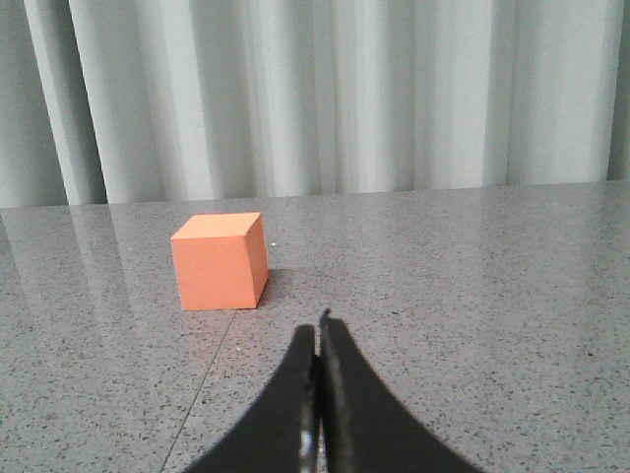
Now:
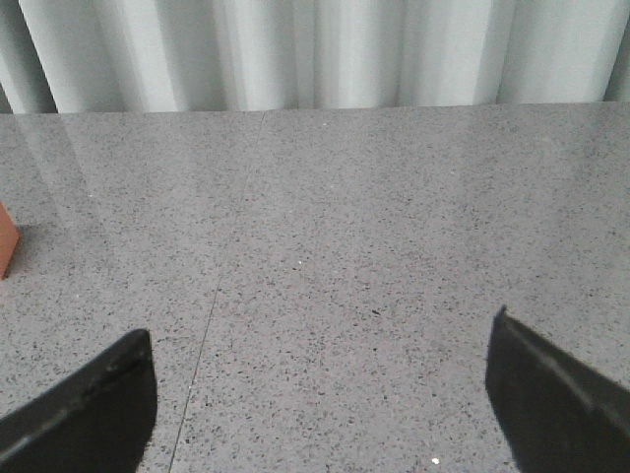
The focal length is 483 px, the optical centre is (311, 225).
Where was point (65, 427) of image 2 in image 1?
on the gripper
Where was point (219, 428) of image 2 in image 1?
[236, 392]
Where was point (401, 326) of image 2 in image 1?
[421, 321]
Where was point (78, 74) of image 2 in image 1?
[130, 168]
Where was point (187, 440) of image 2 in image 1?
[204, 402]
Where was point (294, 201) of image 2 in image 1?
[317, 246]
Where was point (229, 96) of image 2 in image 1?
[260, 186]
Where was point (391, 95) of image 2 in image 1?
[406, 180]
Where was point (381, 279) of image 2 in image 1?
[400, 291]
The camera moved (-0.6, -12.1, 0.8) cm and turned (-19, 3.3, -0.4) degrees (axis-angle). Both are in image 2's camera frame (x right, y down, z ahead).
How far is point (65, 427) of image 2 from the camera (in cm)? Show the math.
Match in image 1: it moves with the camera, so can't triangulate
Estimated depth ≈ 7.7 cm
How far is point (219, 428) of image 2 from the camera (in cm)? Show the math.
Match in image 1: (236, 392)
Lens distortion: small
Without the rotation = (236, 392) rotated by (19, -3.3, 0.4) degrees = (211, 226)
Shift in y = 226 − 428 = -202 px
Pixels from centre = 226 − 225 = 1 px
Depth = (focal length × move down − pixels from centre × move ahead) ÷ shift = (483 × (-12.1) − 1 × 0.8) ÷ (-202) = (-5844.3 − 0.8) ÷ (-202) = -5845.1 ÷ (-202) = 28.9 cm
